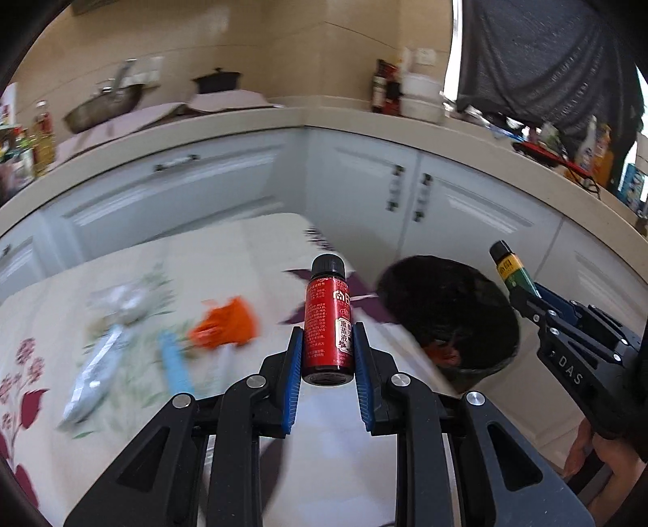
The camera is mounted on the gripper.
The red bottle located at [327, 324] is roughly 2.3 cm across.
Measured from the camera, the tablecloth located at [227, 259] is 31.0 cm away.
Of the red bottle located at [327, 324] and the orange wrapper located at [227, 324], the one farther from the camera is the orange wrapper.
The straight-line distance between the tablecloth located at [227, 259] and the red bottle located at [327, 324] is 24.4 cm.
